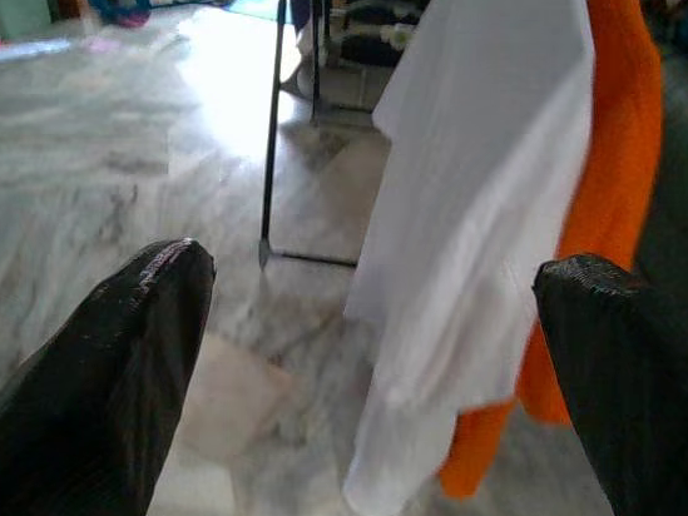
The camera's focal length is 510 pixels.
Input: Tell me the distance between the camera and pixel <599, 347>.
Output: 7.8 cm
Input: Pixel <266, 416> and pixel <635, 377>: which is further from the camera?
Output: pixel <266, 416>
Input: How far does the camera sit from pixel <117, 311>?
Output: 6.7 cm
Input: So how far is pixel <258, 293> from pixel <9, 298>?
Output: 50.3 cm
Input: Give me the range from the camera to pixel <258, 293>.
Output: 111.1 cm
Input: Estimate how far pixel <199, 204> lies from pixel <599, 347> in the physical scene.
Output: 132.5 cm
Input: I want to know how far pixel <9, 298> is from the camera.
Output: 102.3 cm
Input: Estimate the camera's range to pixel <199, 204>.
Output: 132.7 cm
